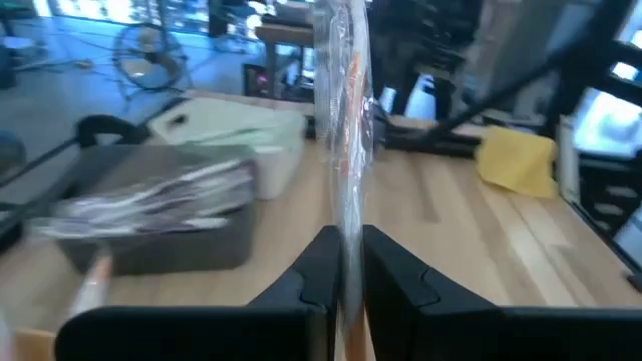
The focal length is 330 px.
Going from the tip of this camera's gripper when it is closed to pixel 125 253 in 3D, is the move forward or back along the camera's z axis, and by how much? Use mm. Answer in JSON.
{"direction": "forward", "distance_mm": 200}

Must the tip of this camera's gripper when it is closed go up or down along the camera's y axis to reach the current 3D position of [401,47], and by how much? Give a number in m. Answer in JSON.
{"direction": "up", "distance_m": 0.191}

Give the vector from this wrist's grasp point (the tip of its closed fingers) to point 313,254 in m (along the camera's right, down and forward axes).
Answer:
(-0.013, -0.001, -0.028)

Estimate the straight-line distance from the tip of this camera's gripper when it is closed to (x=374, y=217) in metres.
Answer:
0.346

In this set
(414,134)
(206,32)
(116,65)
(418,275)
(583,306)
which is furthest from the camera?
(206,32)

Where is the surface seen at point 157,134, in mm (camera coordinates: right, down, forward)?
(-226, -67, 443)

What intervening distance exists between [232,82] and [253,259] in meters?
3.046

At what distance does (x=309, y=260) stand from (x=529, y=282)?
15.56 inches

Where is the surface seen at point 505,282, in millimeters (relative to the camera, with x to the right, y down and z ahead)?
(209, 114, 371)

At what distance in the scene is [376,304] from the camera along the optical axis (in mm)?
81

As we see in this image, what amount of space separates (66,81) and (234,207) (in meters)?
3.556

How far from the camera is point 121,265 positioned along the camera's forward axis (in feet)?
1.034

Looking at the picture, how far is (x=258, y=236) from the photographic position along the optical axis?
39.3cm

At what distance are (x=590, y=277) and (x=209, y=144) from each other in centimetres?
50.9

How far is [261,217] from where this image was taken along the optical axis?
0.425 meters

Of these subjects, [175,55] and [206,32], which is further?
[206,32]

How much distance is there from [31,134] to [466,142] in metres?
2.662

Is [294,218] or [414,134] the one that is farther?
[414,134]

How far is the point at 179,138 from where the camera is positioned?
0.479 meters

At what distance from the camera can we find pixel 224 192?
0.376 meters

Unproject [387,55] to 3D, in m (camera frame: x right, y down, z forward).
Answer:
(0.082, -0.163, 0.411)

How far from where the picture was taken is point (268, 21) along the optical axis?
1.771 metres

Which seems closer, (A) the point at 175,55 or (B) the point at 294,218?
(B) the point at 294,218

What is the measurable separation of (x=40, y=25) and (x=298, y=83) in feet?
11.390

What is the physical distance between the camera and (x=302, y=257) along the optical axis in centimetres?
7.9

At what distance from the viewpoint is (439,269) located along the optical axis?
1.242ft

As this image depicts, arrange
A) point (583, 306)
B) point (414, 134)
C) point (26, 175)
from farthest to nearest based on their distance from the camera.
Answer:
point (26, 175), point (414, 134), point (583, 306)
